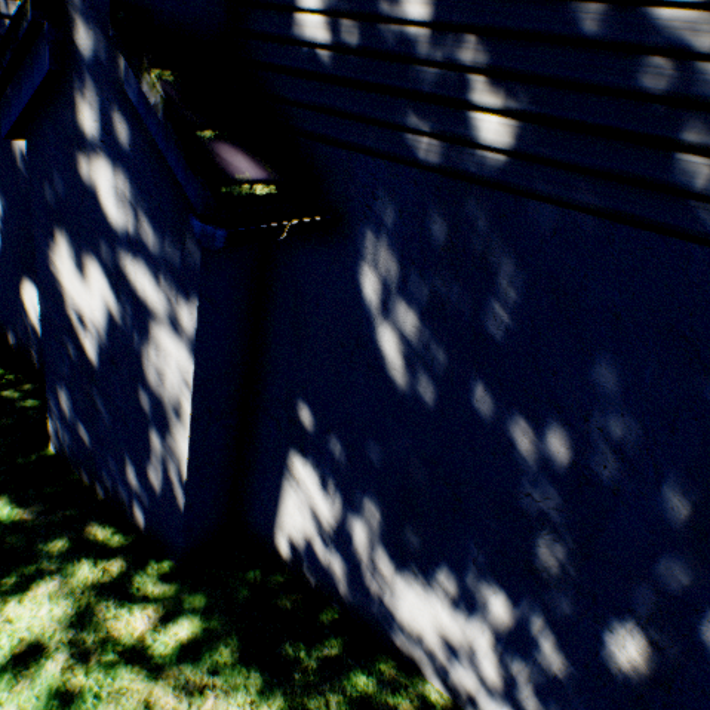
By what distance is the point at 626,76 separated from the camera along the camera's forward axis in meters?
1.92

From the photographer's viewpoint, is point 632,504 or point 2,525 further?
point 2,525

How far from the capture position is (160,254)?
3.02m

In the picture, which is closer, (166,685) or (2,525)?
(166,685)

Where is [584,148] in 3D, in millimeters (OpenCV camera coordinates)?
(1047, -944, 2092)

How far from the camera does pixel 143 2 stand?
96.1 inches

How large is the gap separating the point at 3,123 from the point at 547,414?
428 cm

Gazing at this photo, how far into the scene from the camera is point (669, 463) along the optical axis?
92.7 inches

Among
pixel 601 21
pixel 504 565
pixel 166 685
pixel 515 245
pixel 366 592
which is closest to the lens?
pixel 601 21

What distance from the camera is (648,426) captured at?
92.5 inches

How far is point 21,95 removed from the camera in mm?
3158

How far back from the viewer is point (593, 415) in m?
2.47

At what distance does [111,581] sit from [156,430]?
4.25ft

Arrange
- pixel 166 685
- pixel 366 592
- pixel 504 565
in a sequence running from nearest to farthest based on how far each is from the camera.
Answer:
pixel 504 565 → pixel 166 685 → pixel 366 592

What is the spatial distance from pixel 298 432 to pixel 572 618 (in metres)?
2.10

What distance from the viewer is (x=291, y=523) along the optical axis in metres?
4.12

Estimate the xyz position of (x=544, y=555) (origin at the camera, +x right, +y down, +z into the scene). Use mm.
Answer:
(1109, 1152, 2895)

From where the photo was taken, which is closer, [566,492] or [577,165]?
[577,165]

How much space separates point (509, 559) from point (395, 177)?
240 centimetres

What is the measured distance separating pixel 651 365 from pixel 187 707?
3.53 metres

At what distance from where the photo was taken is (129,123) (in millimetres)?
2798

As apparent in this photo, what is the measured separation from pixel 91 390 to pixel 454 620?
3370 millimetres

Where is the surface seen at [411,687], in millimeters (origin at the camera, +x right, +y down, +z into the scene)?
(415, 2416, 3721)
